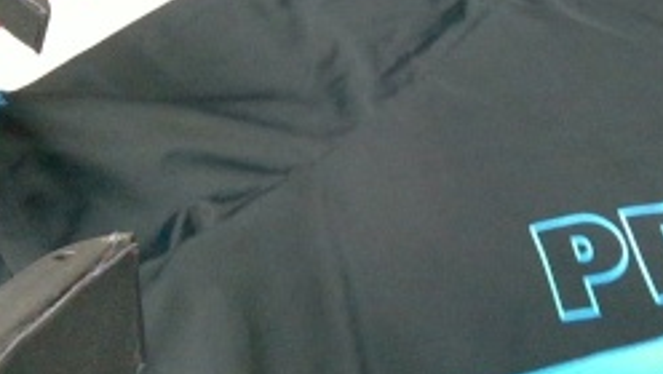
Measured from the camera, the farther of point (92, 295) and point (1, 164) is point (1, 164).
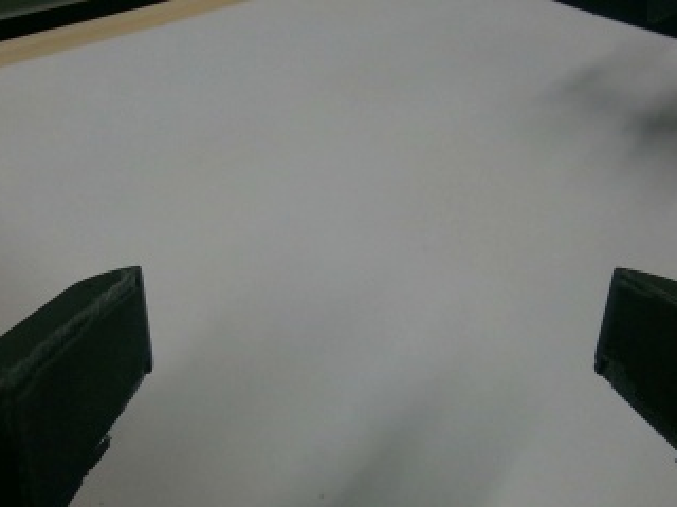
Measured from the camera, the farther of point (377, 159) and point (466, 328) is point (377, 159).
